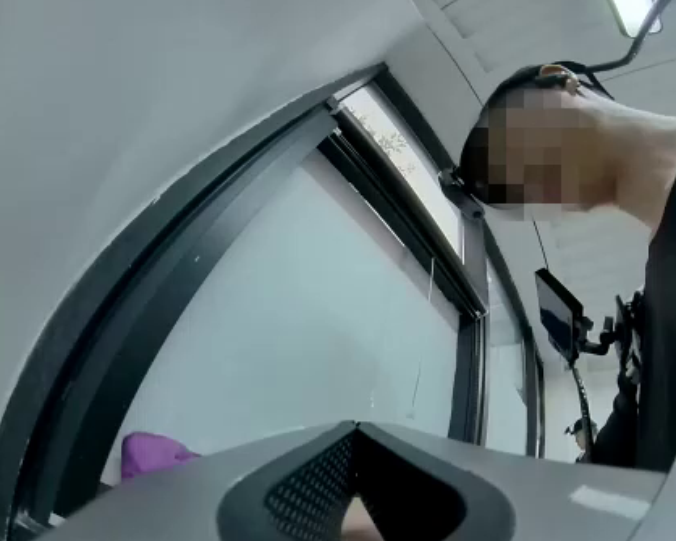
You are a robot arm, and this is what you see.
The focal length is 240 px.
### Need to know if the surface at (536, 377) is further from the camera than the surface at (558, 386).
No.

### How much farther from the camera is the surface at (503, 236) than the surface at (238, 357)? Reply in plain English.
About 120.3 cm.

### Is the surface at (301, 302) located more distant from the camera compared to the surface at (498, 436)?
No.

